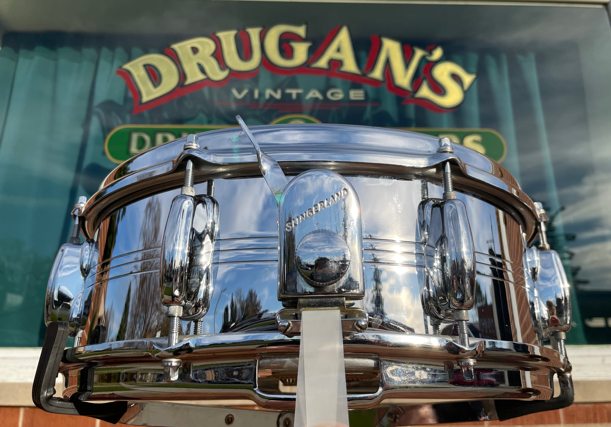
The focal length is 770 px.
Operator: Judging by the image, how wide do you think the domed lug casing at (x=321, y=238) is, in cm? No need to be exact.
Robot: 5 centimetres
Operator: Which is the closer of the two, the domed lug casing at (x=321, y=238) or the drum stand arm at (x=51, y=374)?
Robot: the domed lug casing
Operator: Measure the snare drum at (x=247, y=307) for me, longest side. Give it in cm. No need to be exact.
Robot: 38 centimetres
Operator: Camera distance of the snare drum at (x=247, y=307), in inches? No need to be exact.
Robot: 21 inches
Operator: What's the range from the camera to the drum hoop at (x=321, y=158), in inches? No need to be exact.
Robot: 22 inches
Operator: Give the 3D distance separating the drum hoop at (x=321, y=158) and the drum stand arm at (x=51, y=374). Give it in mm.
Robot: 272 millimetres
